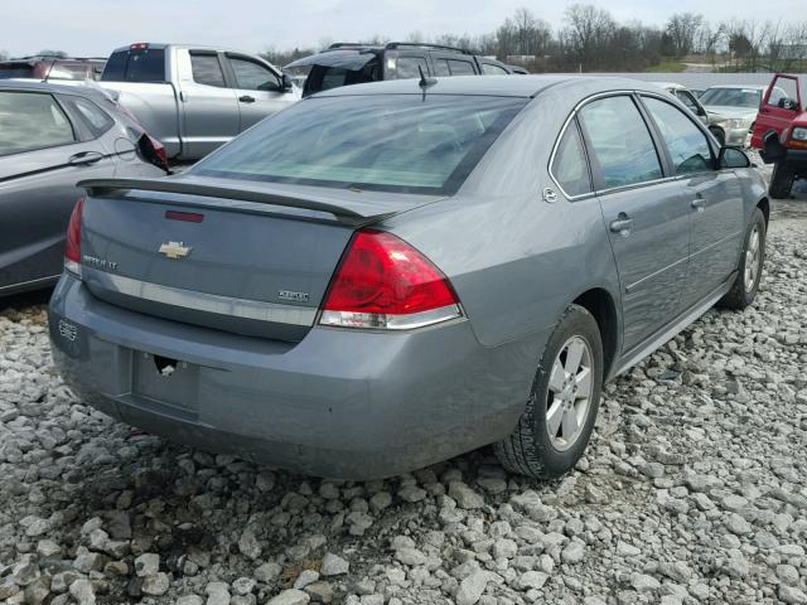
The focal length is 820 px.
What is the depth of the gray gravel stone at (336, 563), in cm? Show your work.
Edges: (321, 564), (349, 564)
Physical span ≈ 9.0 cm
Apparent span = 349 − 321 = 28 px
Distance from the camera = focal length × physical span / apparent span = 820 × 9.0 / 28 = 263.6 cm
